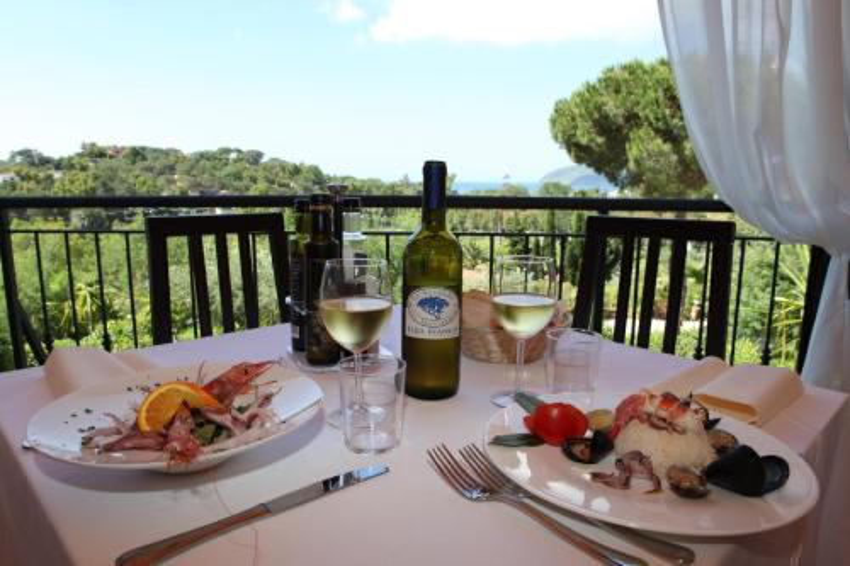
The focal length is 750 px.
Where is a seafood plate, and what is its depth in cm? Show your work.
Pixel: (672, 478)
Opposite edges: (488, 454), (815, 492)
Size in the image = √((815 - 488)² + (492 - 454)²) = 329 px
Physical size ≈ 26.5 cm
Depth = focal length · physical size / size in the image = 750 · 26.5 / 329 = 60.4 cm
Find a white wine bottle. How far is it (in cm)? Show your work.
Pixel: (432, 298)
Opposite edges: (430, 398), (434, 162)
Size in the image = √((434 - 430)² + (398 - 162)²) = 236 px
Physical size ≈ 26.0 cm
Depth = focal length · physical size / size in the image = 750 · 26.0 / 236 = 82.6 cm
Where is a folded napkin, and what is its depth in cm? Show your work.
Pixel: (736, 388)
Opposite edges: (650, 388), (801, 395)
Size in the image = √((801 - 650)² + (395 - 388)²) = 151 px
Physical size ≈ 17.2 cm
Depth = focal length · physical size / size in the image = 750 · 17.2 / 151 = 85.4 cm
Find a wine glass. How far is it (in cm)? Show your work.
Pixel: (356, 308)
Opposite edges: (339, 425), (359, 257)
Size in the image = √((359 - 339)² + (425 - 257)²) = 169 px
Physical size ≈ 17.9 cm
Depth = focal length · physical size / size in the image = 750 · 17.9 / 169 = 79.4 cm
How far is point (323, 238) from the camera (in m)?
0.919
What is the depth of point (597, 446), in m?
0.660
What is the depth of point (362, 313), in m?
0.765
